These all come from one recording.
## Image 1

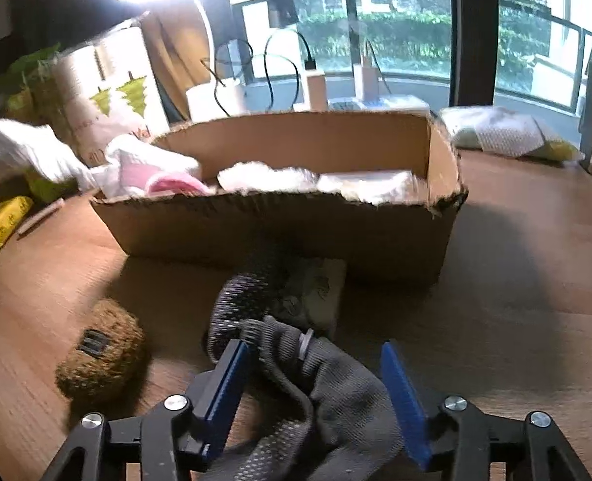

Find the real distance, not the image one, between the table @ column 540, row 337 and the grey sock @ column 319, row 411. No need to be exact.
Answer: 137 millimeters
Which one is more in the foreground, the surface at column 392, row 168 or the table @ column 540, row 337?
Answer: the table @ column 540, row 337
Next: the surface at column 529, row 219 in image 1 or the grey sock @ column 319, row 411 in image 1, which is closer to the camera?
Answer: the grey sock @ column 319, row 411 in image 1
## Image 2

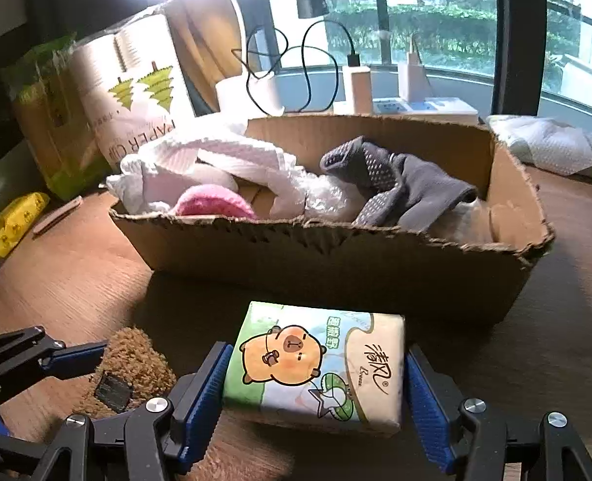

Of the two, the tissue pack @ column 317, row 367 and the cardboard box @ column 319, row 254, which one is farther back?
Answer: the cardboard box
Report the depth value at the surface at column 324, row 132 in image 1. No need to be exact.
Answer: 250 millimeters
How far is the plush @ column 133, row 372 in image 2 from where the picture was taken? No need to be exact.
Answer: 128 millimeters
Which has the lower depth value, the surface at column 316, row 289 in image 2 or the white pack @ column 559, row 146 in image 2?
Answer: the surface at column 316, row 289 in image 2
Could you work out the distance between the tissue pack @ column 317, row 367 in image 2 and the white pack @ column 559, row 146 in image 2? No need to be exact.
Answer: 347 millimeters
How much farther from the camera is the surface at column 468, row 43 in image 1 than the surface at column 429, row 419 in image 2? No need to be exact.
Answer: 280 millimeters
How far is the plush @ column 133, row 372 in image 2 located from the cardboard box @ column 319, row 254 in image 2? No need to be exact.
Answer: 113 millimeters
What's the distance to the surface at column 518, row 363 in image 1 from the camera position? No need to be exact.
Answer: 121 millimeters
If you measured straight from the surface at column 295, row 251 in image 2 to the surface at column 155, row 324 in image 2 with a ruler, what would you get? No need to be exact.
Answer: 123 millimeters
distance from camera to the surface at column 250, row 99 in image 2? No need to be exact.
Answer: 399 millimeters
